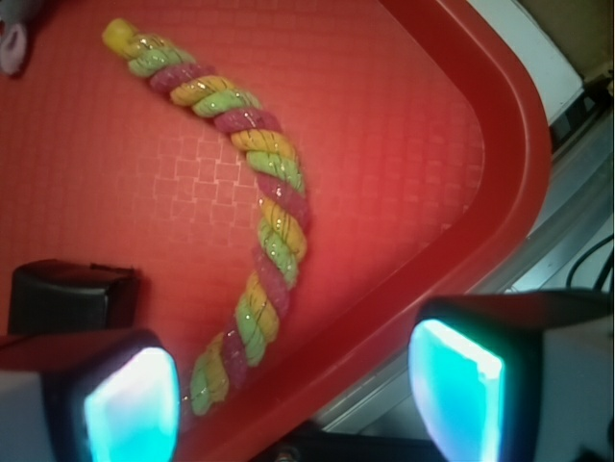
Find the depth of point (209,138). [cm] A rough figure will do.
12
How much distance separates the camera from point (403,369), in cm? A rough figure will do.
12
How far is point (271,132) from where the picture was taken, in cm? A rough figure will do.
11
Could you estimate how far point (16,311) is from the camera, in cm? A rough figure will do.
10
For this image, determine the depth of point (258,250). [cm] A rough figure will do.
11
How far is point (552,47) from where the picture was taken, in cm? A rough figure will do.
13
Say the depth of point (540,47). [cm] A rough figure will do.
13
